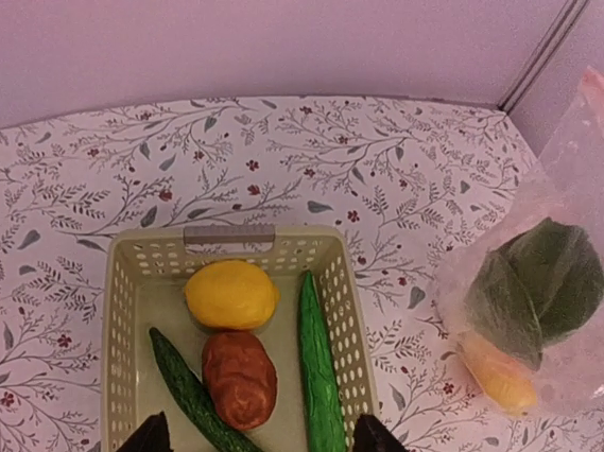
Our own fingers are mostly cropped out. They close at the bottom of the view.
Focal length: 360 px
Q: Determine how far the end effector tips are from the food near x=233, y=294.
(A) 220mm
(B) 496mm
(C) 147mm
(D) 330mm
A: (A)
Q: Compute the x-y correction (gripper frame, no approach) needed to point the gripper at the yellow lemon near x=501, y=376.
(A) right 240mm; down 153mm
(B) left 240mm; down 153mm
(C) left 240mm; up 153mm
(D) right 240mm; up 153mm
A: (A)
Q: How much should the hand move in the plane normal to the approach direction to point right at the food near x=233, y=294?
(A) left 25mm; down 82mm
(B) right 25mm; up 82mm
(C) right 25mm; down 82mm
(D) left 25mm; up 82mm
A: (A)
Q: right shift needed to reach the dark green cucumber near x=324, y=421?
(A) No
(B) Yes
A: (B)
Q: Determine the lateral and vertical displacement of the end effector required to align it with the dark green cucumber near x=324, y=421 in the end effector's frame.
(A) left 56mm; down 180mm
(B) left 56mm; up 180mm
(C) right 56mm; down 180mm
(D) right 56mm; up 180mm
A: (C)
